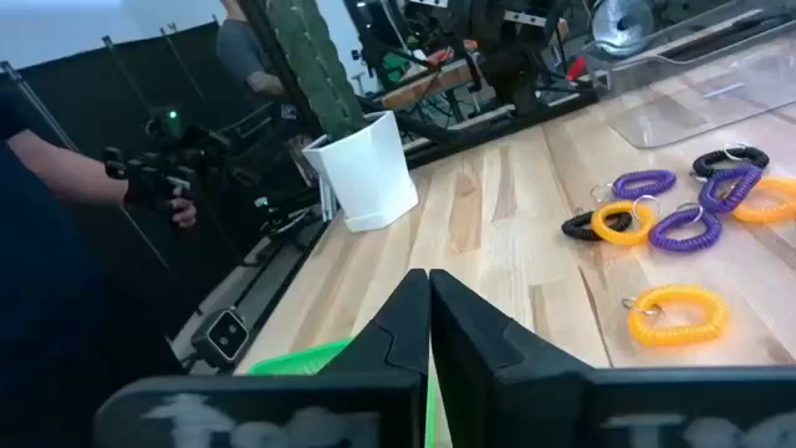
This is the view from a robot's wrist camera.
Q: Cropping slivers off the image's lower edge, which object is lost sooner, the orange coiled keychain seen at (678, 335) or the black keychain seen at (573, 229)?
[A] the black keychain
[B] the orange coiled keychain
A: [B] the orange coiled keychain
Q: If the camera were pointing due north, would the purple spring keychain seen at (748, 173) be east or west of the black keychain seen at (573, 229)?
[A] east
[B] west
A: [A] east
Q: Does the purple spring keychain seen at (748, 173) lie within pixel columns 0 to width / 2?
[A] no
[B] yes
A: [A] no
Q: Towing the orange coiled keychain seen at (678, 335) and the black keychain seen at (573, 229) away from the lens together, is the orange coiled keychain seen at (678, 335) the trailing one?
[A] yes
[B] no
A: [A] yes
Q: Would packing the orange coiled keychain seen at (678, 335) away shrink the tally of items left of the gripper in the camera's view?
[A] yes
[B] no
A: [B] no
